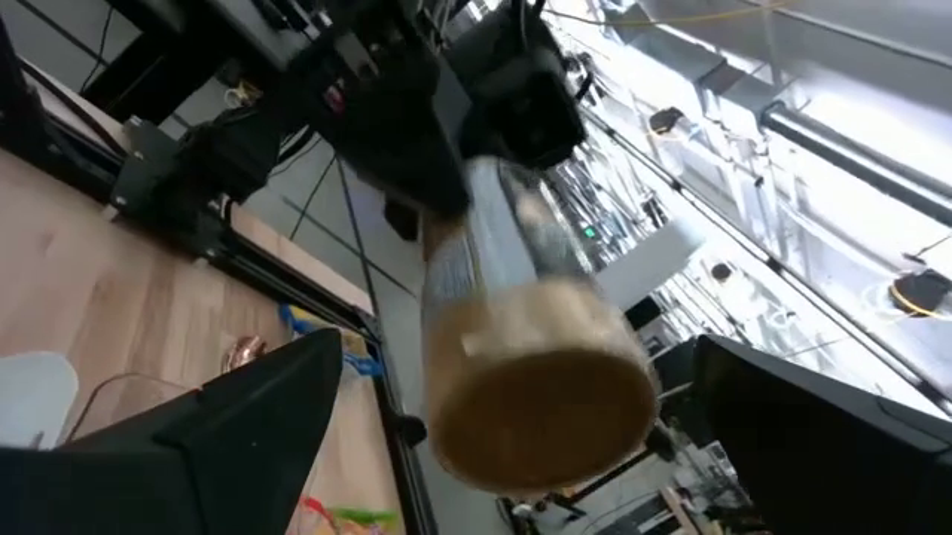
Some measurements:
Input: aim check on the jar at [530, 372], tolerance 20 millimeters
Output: yes
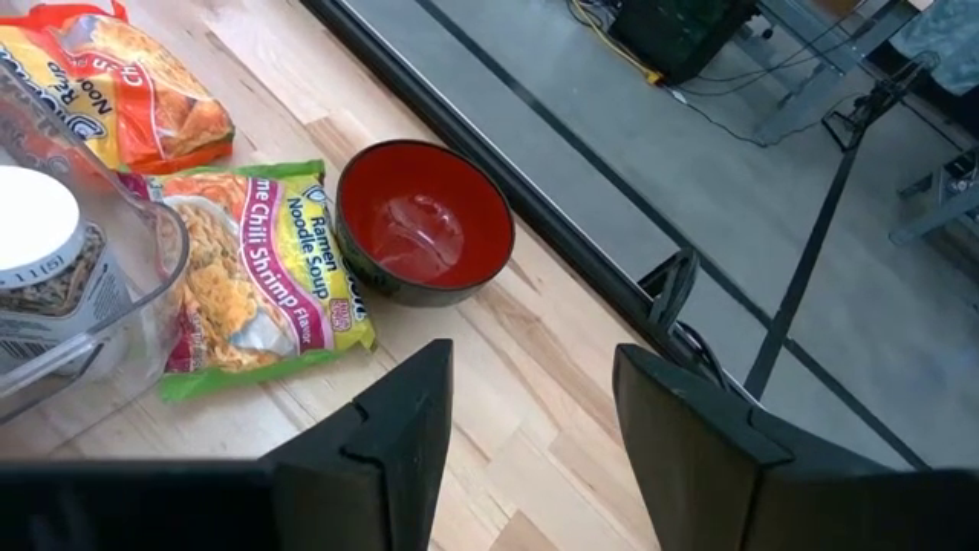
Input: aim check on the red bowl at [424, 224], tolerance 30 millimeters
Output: no
